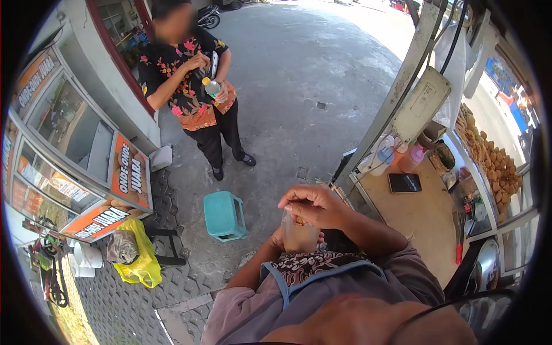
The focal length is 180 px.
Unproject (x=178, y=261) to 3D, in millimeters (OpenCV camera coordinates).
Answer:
(-862, 844, 1264)

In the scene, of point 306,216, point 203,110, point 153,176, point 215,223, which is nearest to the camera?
point 306,216

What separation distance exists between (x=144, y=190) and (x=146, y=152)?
1.659 ft

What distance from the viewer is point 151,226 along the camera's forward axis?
1465 millimetres

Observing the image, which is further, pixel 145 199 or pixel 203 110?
pixel 145 199

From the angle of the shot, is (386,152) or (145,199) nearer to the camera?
(386,152)

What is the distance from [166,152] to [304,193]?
1.92 metres

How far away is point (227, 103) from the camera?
0.94 meters

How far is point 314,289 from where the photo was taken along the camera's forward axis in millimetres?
212

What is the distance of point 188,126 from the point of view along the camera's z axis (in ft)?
2.96

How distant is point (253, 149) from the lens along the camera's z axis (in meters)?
1.77

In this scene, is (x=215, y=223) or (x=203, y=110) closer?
(x=203, y=110)

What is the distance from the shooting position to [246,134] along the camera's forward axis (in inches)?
73.82

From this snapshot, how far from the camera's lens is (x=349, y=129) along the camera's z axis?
1.77 metres

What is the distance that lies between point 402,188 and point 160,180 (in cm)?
235.3

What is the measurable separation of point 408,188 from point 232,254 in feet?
4.92

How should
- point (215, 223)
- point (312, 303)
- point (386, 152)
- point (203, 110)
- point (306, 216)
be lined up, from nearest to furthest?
point (312, 303)
point (306, 216)
point (386, 152)
point (203, 110)
point (215, 223)

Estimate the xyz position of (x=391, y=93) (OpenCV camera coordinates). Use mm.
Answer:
(239, -153, 280)

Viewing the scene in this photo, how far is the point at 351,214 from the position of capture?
26.9 cm

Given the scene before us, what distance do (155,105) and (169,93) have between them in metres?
0.09

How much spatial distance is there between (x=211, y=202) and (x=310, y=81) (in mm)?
2189

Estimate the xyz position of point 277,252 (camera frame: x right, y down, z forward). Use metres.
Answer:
(0.008, 0.233, 0.450)

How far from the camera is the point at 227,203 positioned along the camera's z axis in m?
1.16
